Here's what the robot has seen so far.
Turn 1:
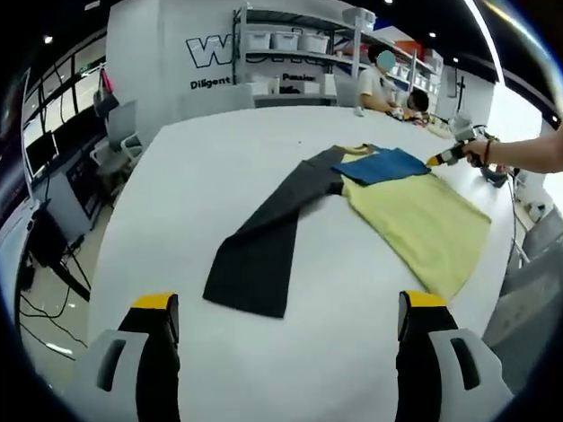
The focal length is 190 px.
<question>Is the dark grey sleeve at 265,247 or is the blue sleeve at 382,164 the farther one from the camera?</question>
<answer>The blue sleeve, it's more distant.</answer>
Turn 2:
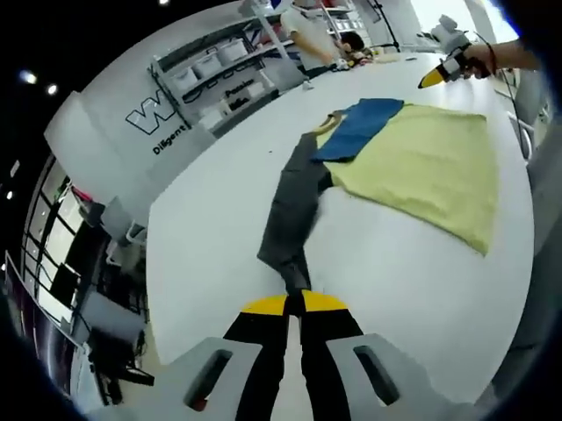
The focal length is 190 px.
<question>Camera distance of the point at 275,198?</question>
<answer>The point at 275,198 sits about 0.316 metres away.</answer>
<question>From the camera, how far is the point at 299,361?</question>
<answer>The camera is 0.143 metres from the point at 299,361.</answer>
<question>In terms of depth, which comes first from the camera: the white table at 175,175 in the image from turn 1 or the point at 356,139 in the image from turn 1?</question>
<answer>Looks like the white table at 175,175 in the image from turn 1.</answer>
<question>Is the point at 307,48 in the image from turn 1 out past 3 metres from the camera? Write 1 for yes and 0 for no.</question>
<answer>0</answer>
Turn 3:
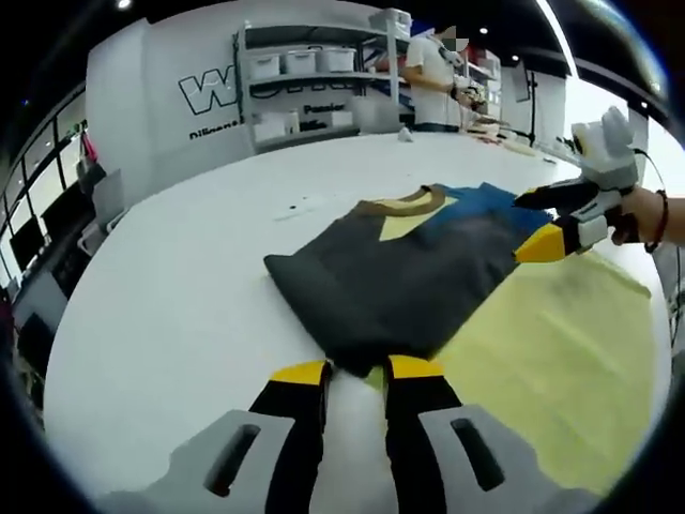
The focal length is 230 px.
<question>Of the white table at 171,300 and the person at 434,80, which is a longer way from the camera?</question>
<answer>That would be the person.</answer>
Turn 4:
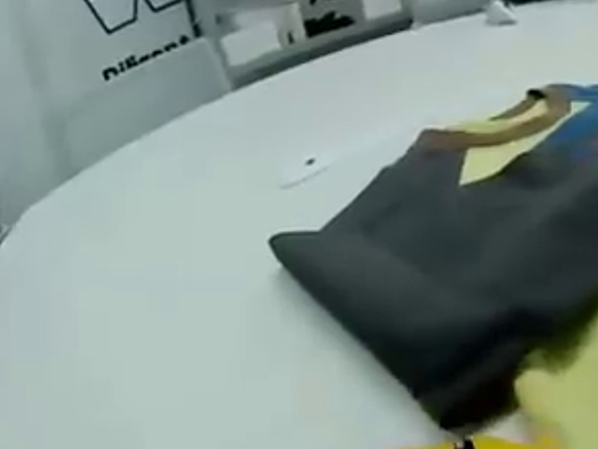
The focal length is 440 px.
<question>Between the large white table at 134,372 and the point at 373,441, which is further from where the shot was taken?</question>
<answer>The large white table at 134,372 is the more distant one.</answer>
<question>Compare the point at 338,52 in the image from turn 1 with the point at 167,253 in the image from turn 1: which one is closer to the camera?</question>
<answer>The point at 167,253 in the image from turn 1.</answer>
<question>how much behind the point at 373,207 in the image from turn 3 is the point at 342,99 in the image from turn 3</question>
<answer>2.043 metres farther.</answer>
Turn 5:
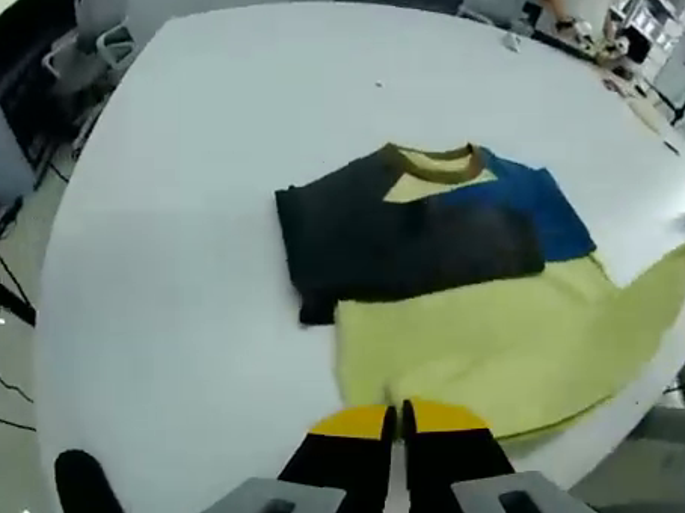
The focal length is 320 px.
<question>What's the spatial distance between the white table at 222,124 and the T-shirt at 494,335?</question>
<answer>The distance is about 0.408 metres.</answer>
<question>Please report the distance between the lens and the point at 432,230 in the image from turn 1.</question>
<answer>0.249 metres or so.</answer>
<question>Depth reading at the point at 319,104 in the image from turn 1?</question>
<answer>2.452 metres from the camera.</answer>
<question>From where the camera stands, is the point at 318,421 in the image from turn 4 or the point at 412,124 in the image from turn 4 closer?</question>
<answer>the point at 318,421 in the image from turn 4</answer>
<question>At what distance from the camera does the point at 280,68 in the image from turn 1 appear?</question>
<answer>The point at 280,68 in the image from turn 1 sits about 2.162 metres away.</answer>
